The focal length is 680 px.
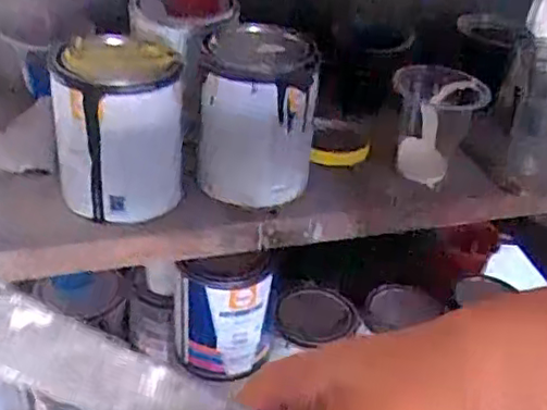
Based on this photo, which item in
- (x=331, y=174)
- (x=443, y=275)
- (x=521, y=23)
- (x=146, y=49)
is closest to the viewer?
(x=146, y=49)

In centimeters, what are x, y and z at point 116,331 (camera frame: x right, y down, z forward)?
(-18.4, 14.8, 79.5)

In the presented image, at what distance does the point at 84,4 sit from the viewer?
0.703m

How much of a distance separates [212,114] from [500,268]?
2.370 ft

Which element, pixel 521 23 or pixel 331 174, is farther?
pixel 521 23

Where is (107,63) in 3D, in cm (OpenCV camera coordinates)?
(-13.6, -11.5, 55.4)

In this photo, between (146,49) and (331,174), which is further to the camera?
(331,174)

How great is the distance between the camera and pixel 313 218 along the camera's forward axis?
61.9 centimetres

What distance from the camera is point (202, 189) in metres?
0.624

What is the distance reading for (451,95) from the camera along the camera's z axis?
69.2 centimetres

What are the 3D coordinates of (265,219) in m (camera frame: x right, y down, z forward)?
(-0.007, 0.013, 0.616)

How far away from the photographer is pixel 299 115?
586 millimetres

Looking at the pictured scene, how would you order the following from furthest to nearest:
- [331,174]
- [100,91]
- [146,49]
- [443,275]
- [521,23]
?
1. [521,23]
2. [443,275]
3. [331,174]
4. [146,49]
5. [100,91]

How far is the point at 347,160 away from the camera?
2.281 ft

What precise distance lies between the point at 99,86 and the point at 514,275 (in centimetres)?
84.5

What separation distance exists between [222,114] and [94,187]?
12.3 cm

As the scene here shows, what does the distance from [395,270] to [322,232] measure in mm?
262

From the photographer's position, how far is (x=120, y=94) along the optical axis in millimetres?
518

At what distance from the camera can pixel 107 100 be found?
518 millimetres

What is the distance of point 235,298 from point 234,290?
0.42 inches

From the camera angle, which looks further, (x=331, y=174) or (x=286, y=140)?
(x=331, y=174)

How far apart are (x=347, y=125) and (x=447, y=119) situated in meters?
0.113

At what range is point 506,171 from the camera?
794 millimetres
